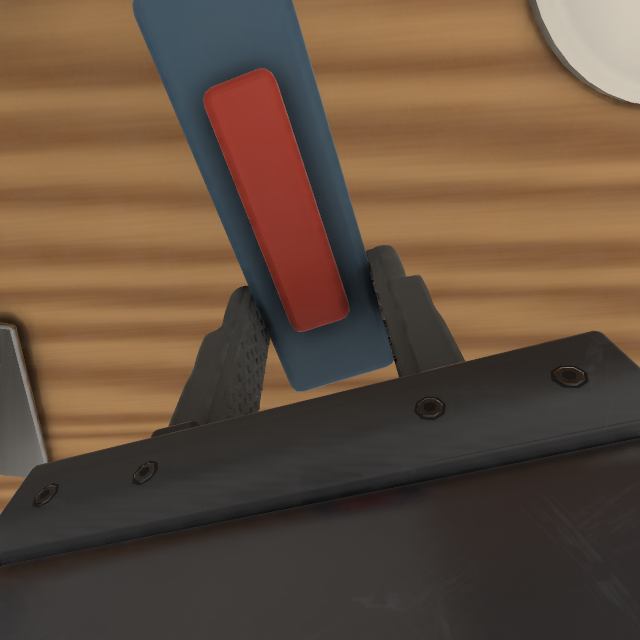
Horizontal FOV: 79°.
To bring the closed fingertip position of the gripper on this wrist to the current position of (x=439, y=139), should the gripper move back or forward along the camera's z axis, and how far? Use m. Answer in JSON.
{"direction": "forward", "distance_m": 0.137}

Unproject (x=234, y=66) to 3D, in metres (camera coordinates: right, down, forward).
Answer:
(-0.025, -0.074, 0.113)

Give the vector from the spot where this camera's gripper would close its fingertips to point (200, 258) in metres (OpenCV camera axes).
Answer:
(-0.105, -0.042, 0.188)

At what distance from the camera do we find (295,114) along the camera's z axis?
118 mm

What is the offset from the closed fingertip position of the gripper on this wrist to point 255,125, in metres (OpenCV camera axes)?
(-0.017, -0.043, -0.045)

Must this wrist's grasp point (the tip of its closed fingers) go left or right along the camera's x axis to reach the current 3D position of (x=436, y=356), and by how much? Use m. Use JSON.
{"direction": "right", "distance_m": 0.028}

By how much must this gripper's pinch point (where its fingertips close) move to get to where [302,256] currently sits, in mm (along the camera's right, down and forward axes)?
(-4, -8, -31)

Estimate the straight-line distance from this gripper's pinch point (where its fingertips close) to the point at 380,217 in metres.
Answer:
0.193

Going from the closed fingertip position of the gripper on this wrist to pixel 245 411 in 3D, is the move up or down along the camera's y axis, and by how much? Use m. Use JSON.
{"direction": "down", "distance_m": 0.039}

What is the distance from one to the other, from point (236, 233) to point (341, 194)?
3.8 centimetres

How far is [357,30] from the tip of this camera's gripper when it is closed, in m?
0.206

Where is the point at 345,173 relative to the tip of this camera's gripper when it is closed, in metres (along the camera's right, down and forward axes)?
(0.022, -0.103, 0.150)

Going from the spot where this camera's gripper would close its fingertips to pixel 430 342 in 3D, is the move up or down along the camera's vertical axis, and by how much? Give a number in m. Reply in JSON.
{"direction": "down", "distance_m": 0.018}

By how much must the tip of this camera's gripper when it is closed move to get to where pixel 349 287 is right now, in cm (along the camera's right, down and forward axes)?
(1.2, 0.1, -1.6)

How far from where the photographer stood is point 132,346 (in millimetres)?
397

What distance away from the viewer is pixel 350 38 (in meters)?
0.258

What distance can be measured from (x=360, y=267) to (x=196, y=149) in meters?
0.066

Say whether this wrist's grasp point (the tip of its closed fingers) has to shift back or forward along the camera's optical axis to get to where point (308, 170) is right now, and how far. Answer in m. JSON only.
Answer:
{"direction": "back", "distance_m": 0.031}

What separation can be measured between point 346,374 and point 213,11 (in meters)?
0.124

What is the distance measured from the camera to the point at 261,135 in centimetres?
11.1
